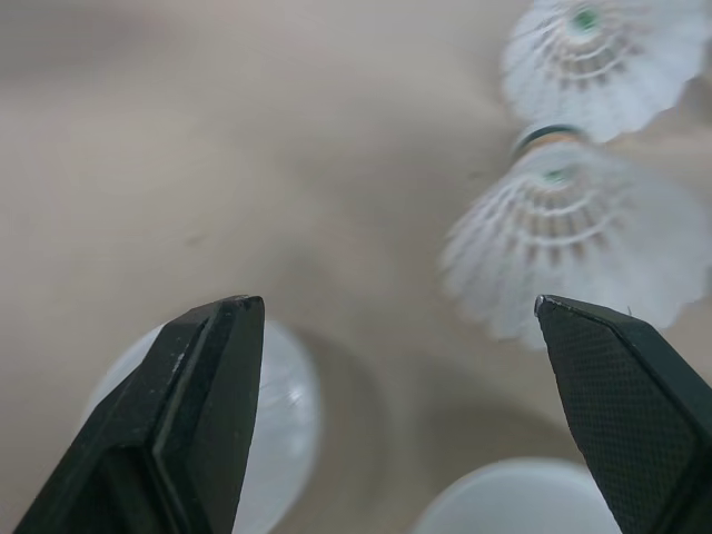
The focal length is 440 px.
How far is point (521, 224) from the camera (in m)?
0.165
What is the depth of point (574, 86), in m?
0.200
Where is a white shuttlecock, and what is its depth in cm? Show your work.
Pixel: (582, 225)
Edge pixels: (476, 201), (678, 311)
Size in pixels = √((678 − 476)² + (311 − 201)²) = 230 px
Real size ≈ 7.8 cm
Depth = focal length × real size / size in pixels = 440 × 7.8 / 230 = 14.9 cm
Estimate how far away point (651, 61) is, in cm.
18.9
